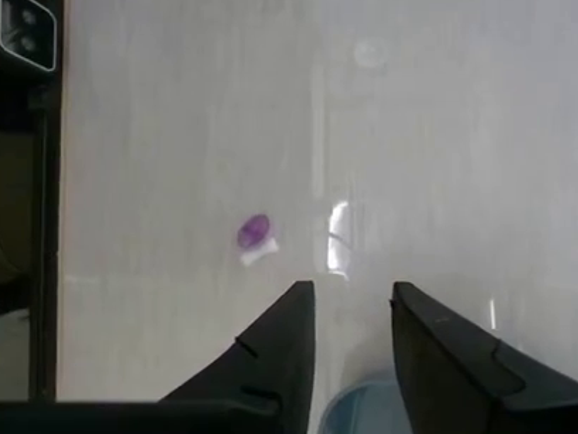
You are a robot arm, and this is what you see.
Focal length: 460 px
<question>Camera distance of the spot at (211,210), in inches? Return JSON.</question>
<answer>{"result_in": 11.9}</answer>
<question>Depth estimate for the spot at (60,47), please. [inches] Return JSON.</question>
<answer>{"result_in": 13.2}</answer>
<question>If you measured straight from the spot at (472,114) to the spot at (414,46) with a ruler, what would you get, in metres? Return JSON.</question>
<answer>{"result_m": 0.056}</answer>
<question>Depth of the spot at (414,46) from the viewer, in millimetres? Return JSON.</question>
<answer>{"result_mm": 282}</answer>
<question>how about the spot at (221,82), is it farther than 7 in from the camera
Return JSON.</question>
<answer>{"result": true}</answer>
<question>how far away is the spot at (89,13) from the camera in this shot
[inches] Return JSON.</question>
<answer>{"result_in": 13.2}</answer>
